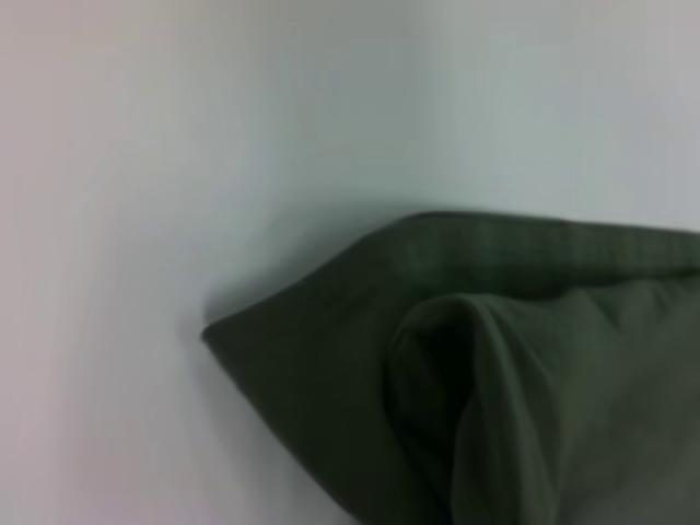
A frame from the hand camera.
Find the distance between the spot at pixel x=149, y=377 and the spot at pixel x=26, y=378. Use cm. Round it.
About 3 cm.

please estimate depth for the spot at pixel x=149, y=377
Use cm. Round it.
About 20 cm.

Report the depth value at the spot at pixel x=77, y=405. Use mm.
About 188 mm.

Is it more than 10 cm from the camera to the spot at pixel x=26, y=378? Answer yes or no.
Yes.

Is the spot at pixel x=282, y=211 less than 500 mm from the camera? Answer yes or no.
Yes.

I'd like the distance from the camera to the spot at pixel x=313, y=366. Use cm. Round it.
About 23 cm.

